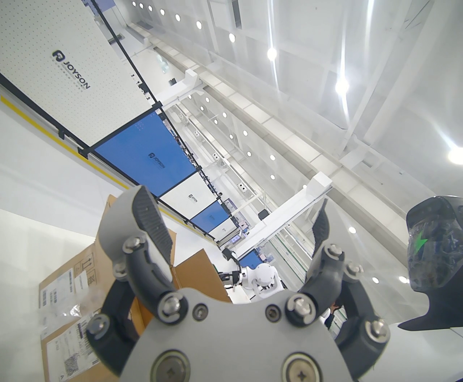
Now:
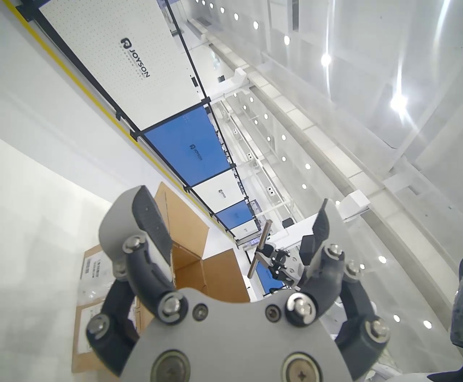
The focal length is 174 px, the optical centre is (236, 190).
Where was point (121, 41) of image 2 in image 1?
[53, 54]
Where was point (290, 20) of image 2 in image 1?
[232, 17]
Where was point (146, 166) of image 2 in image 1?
[104, 184]
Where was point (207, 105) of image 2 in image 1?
[160, 110]
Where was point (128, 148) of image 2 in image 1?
[78, 167]
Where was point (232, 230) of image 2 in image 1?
[210, 232]
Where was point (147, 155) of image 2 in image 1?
[103, 172]
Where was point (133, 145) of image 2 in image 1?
[83, 164]
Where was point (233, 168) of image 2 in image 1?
[200, 171]
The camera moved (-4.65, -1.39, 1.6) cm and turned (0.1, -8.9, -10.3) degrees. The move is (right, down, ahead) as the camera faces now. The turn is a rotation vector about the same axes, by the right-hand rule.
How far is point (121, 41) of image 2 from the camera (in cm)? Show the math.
In image 1: (53, 54)
Lens distortion: too large to triangulate
Depth by eye: about 153.8 cm
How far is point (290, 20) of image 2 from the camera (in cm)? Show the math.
In image 1: (232, 17)
Lens distortion: too large to triangulate
Depth by eye: about 461.4 cm
